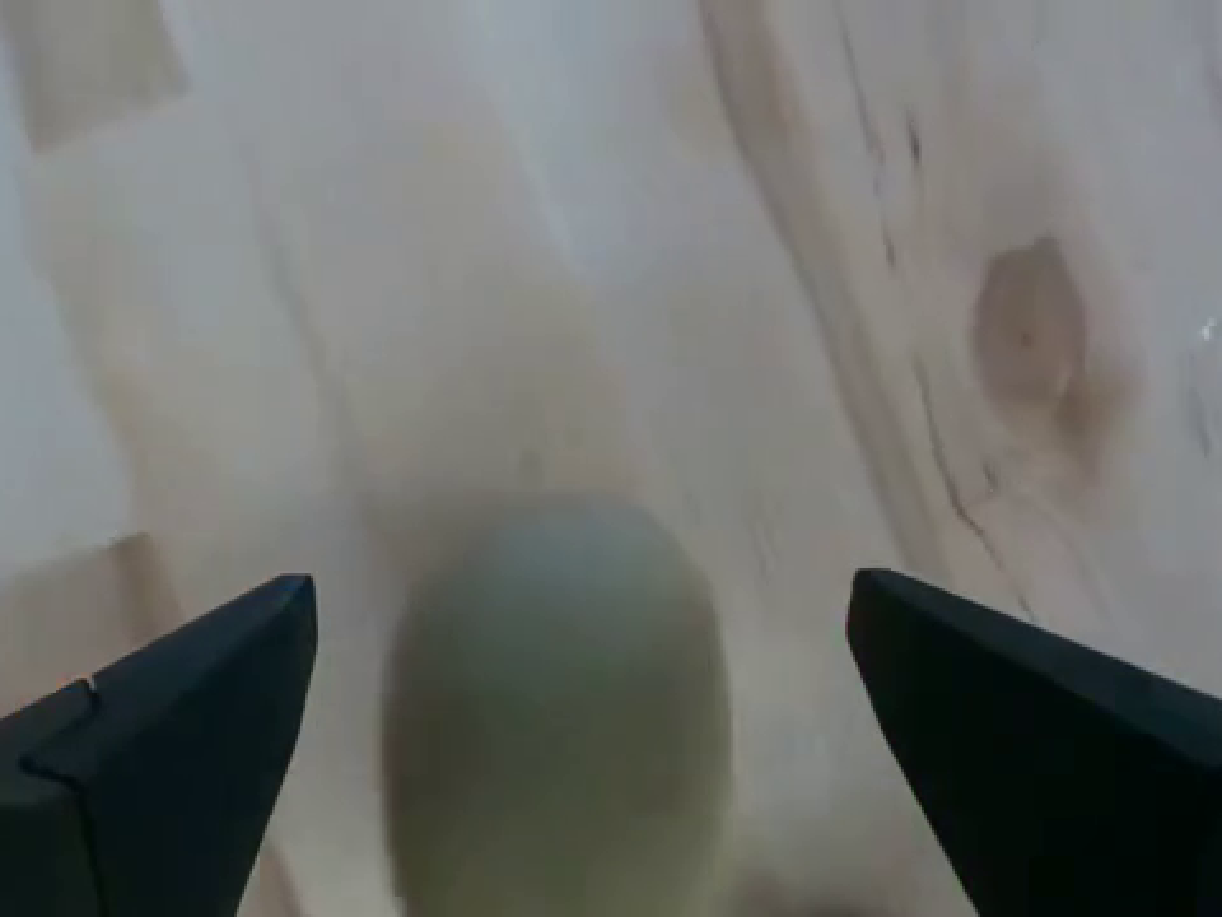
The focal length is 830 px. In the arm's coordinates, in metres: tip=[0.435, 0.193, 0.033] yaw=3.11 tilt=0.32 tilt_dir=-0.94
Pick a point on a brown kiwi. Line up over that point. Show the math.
Brown kiwi: pixel (561, 691)
Where the gripper would land: (621, 548)
Error right in the picture ≈ -0.009 m
Error up in the picture ≈ -0.025 m
Picture right, in the arm's axes = (cos(yaw), sin(yaw)) = (cos(3.11), sin(3.11)) = (-1.000, 0.032)
Picture up, in the arm's axes = (-sin(yaw), cos(yaw)) = (-0.032, -1.000)
Move = error right × picture right + error up × picture up = -0.009 × (-1.000, 0.032) + (-0.025) × (-0.032, -1.000) = (0.010, 0.025) m
Goal = tip + move = (0.435, 0.193) + (0.010, 0.025) = (0.445, 0.218) m
Length of the move = √(0.010² + 0.025²) = 0.027 m
Lined up already (within 0.02 m)? 0.027 ≥ 0.02, so no
